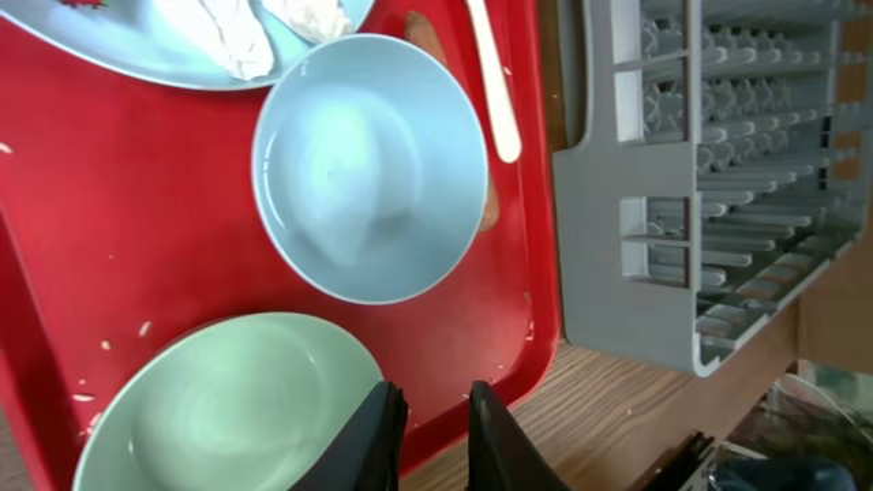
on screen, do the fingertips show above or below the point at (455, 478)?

Above

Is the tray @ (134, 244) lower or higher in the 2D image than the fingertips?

Higher

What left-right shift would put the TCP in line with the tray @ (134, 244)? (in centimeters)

Left by 12.6 centimeters

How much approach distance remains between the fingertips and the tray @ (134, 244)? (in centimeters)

About 9.4 centimeters

